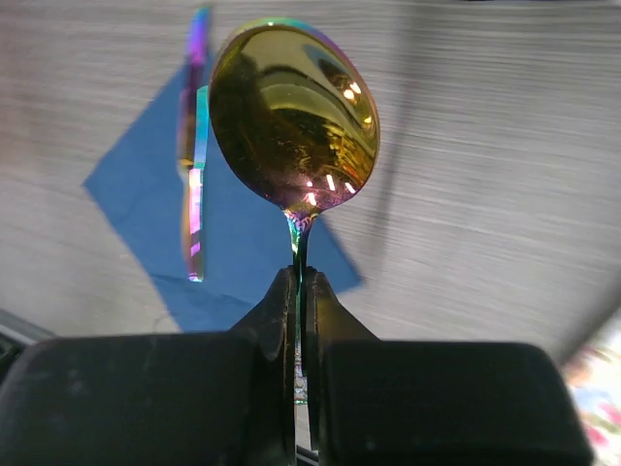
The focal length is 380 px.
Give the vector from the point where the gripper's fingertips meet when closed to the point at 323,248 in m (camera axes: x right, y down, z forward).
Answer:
(0.011, -0.007, 0.131)

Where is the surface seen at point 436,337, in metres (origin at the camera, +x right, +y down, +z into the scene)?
(0.091, 0.077, 0.277)

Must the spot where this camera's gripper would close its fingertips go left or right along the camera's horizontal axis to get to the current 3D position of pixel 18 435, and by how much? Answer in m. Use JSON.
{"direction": "left", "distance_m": 0.020}

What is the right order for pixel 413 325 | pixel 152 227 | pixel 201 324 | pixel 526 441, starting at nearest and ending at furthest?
1. pixel 526 441
2. pixel 413 325
3. pixel 152 227
4. pixel 201 324

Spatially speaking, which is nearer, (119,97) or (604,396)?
(604,396)

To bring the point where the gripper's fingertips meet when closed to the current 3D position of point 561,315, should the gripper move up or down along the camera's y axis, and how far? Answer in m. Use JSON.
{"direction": "down", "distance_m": 0.034}

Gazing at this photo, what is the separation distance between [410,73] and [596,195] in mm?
119

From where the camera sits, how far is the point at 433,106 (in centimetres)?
21.4

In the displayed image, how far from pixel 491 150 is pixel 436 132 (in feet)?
0.10

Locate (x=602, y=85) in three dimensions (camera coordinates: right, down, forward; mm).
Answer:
(140, -71, 181)

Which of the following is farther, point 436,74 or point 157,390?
point 436,74

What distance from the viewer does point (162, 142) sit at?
0.30m

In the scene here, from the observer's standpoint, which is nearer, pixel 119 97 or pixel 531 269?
pixel 531 269

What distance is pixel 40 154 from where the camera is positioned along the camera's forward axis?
365mm

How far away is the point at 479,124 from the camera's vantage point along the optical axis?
0.21 metres

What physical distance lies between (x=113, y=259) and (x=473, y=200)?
1.138 ft

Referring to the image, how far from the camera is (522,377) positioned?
3.3 centimetres

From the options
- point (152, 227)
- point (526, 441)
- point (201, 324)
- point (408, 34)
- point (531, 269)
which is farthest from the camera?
point (201, 324)

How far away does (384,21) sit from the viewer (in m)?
0.21

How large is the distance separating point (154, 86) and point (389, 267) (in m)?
0.22

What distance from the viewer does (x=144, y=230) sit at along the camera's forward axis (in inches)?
13.75

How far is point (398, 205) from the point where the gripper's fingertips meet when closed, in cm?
11.9

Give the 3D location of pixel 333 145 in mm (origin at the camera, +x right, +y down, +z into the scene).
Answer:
(6, -24, 103)

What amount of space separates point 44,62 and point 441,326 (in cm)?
38.1

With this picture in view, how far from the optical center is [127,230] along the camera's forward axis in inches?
14.12

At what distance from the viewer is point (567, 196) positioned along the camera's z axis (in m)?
0.21

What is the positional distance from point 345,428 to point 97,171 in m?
0.38
